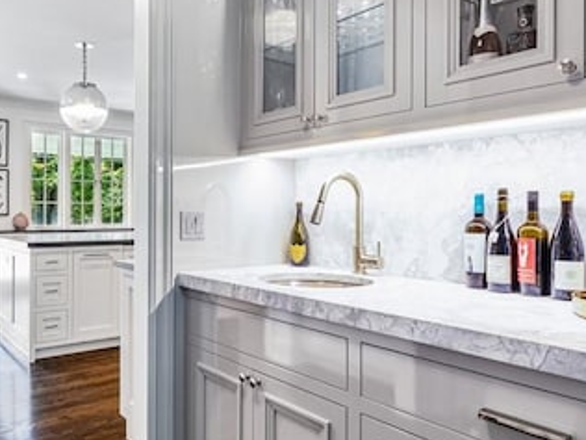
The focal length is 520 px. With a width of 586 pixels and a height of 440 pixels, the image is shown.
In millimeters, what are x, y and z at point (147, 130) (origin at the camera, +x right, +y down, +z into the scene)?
(-524, -318, 1795)

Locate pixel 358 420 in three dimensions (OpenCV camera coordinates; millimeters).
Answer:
(147, 487, 1323)

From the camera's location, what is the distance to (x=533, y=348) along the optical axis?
102 centimetres

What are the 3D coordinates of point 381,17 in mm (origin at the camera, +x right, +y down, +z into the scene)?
(252, -619, 1684)

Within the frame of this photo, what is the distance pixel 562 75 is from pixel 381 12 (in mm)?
594

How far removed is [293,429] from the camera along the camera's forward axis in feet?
4.90

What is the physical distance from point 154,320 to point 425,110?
1106mm

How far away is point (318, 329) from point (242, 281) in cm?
38

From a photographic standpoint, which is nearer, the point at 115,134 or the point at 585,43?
the point at 585,43

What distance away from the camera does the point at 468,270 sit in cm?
172

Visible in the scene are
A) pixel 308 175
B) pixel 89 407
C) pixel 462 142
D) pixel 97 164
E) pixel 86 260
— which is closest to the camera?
pixel 462 142

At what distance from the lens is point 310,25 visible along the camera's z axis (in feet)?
6.02

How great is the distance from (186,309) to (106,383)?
1.82 metres

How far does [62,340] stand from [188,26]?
289 centimetres

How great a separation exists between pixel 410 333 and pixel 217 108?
117 centimetres

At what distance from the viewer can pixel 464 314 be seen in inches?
49.0

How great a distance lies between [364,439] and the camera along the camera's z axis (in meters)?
1.31

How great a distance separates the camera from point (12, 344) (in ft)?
12.9

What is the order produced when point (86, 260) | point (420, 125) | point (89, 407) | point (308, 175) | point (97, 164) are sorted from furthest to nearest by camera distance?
point (97, 164) → point (86, 260) → point (89, 407) → point (308, 175) → point (420, 125)

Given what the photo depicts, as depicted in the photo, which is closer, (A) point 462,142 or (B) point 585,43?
(B) point 585,43

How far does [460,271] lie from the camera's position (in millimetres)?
1809

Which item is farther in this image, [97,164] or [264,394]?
[97,164]

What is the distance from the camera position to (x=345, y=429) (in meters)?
1.35
